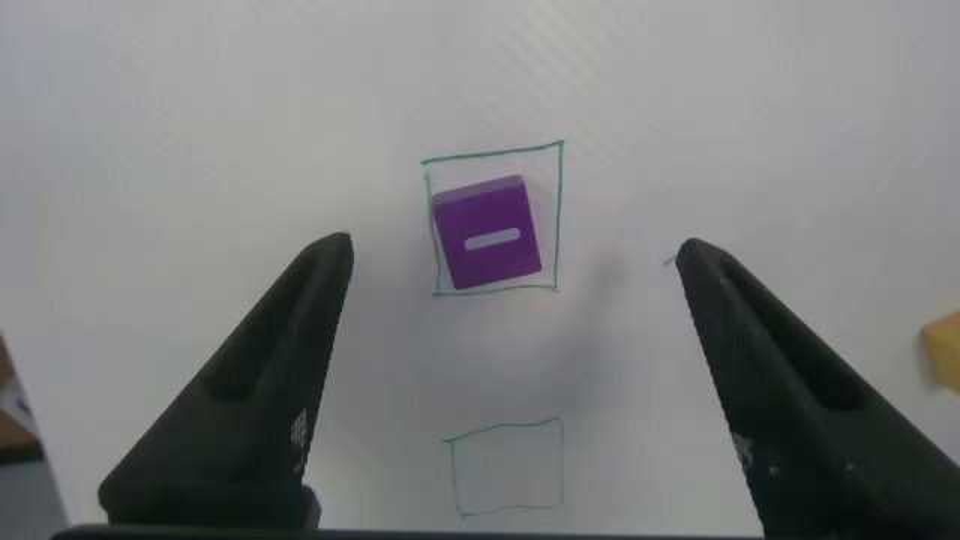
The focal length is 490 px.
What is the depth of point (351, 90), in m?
0.15
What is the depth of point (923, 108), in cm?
15.9
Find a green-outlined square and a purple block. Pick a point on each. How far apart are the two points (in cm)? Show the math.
Green-outlined square: at (558, 143), depth ≈ 15.9 cm
Purple block: at (482, 210), depth ≈ 15.3 cm
Difference in the image plane ≈ 3.4 cm
Depth difference = 15.9 - 15.3 = 0.6 cm
Straight-line distance = √(difference in the image plane² + depth difference²) = √(3.4² + 0.6²) = 3.5 cm
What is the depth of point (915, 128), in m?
0.16
